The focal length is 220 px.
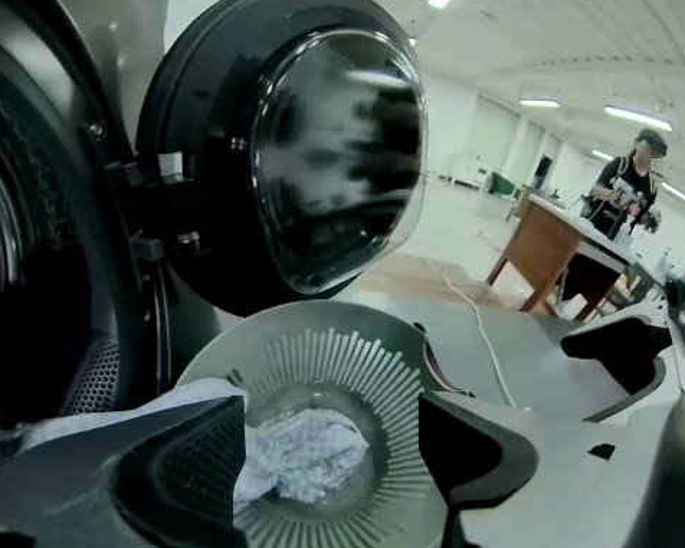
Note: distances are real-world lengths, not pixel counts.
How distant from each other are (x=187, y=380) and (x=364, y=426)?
1.296 feet

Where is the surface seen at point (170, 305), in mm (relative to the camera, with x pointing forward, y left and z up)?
(211, 200, -34)

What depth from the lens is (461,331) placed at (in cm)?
70.9

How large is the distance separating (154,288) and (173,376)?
11.1 cm

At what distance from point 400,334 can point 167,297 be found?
318mm

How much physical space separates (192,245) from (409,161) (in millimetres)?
358

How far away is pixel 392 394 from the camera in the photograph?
371 mm

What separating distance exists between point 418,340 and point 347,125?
0.298m

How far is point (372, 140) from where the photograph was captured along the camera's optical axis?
27.6cm

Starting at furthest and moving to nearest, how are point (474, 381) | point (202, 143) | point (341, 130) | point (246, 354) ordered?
point (474, 381), point (246, 354), point (341, 130), point (202, 143)

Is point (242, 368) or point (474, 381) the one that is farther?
point (474, 381)

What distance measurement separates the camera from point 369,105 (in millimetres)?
236

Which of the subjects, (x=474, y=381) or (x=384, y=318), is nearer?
(x=384, y=318)

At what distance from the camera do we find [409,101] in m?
0.280

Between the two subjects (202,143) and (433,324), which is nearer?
(202,143)

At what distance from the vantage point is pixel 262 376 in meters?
0.359

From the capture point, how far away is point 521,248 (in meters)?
0.976

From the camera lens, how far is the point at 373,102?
0.782 feet

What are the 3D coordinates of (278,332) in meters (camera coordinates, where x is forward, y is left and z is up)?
(0.323, 0.100, -0.092)

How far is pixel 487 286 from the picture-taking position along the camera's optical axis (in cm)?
120.1

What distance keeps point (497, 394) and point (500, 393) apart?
0.014m

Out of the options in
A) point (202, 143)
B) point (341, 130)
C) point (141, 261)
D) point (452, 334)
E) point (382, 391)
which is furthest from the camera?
point (452, 334)

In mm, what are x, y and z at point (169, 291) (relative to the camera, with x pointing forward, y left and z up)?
(205, 195, -17)
